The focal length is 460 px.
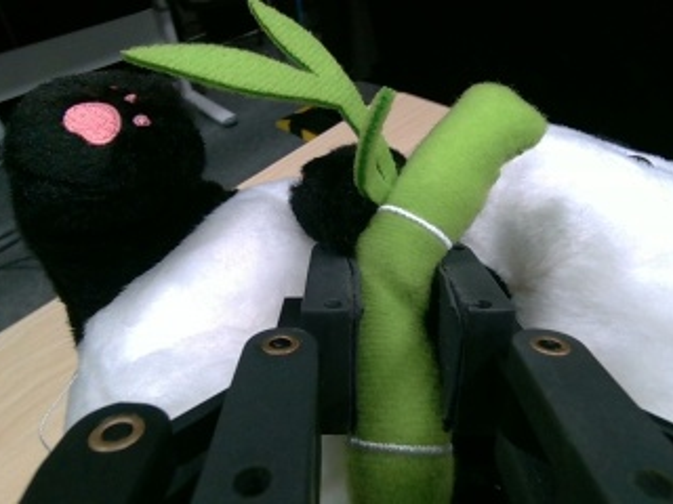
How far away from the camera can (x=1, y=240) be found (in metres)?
1.52

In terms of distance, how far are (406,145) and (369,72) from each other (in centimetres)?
143.9

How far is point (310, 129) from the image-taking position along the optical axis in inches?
75.51

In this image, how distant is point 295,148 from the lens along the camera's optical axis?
1824 mm

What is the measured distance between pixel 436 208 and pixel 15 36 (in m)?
2.19

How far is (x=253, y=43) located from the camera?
252.5cm

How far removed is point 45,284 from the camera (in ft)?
4.48

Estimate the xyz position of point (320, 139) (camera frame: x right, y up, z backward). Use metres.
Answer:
(-0.022, 0.160, -0.651)

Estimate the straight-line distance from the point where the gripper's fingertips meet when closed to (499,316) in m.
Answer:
0.04

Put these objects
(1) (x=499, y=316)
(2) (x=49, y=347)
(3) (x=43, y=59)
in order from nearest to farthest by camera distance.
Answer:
(1) (x=499, y=316) → (2) (x=49, y=347) → (3) (x=43, y=59)

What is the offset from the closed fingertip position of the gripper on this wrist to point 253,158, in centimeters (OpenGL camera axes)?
(-33.4, 37.1, -167.1)

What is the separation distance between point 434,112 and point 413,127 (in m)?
0.05

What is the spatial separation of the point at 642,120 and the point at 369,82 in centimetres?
111.6

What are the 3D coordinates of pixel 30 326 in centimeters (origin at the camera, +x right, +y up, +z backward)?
(-29.1, -7.1, -44.0)

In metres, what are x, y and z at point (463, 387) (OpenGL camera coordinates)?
(0.021, -0.022, -0.074)

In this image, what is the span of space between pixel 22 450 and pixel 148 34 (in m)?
2.01

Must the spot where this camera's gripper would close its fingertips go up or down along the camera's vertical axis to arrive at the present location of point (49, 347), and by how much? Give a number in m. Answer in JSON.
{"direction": "down", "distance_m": 0.080}

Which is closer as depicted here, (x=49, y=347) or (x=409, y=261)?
(x=409, y=261)

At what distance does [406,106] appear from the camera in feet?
2.32

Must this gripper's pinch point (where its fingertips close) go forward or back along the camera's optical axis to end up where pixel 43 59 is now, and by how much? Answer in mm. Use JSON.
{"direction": "forward", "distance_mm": 1663}

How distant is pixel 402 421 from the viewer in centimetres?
7.9

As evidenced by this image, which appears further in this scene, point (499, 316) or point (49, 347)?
point (49, 347)

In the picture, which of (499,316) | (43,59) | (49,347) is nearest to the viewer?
(499,316)

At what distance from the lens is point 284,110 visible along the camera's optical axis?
205.4 centimetres

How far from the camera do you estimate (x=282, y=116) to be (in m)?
2.01

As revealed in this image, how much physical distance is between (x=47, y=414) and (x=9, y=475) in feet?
0.15

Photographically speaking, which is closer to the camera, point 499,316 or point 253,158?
point 499,316
